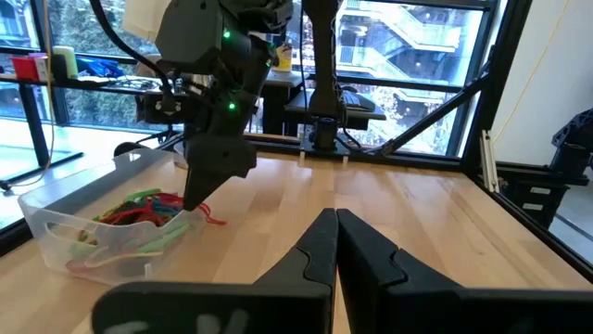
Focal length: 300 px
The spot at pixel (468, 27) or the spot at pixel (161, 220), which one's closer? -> the spot at pixel (161, 220)
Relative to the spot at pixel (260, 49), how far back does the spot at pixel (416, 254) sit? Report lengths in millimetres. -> 78 millimetres
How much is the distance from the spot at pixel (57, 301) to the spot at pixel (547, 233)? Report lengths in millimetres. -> 669 millimetres
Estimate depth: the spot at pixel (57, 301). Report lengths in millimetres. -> 286 millimetres
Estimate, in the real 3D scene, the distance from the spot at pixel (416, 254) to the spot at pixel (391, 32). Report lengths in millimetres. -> 2668 millimetres
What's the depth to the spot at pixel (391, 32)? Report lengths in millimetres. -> 2625 millimetres
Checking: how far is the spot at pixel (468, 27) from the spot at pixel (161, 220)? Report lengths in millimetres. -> 3136 millimetres
